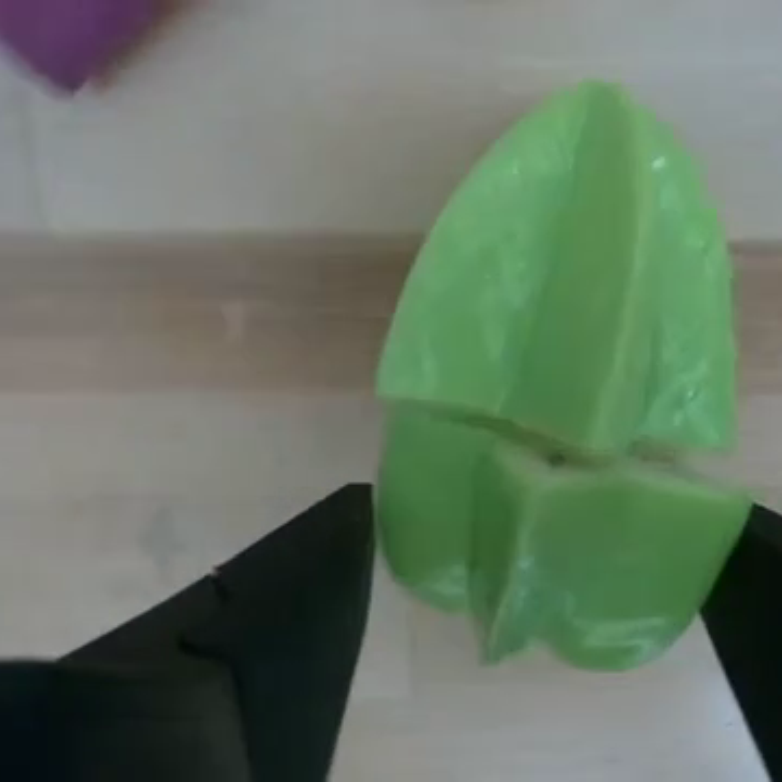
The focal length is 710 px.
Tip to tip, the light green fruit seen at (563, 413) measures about 73 mm.
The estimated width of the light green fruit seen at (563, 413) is 45 mm.
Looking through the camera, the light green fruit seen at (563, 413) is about 83 mm away.
